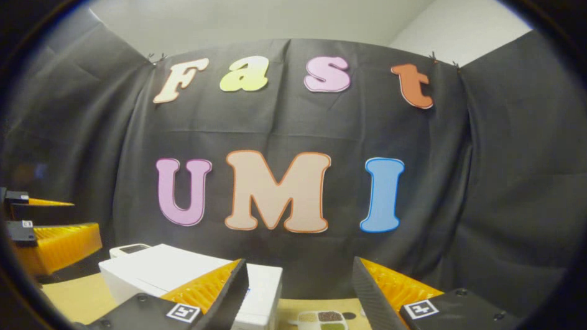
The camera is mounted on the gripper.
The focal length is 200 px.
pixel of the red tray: red tray not found
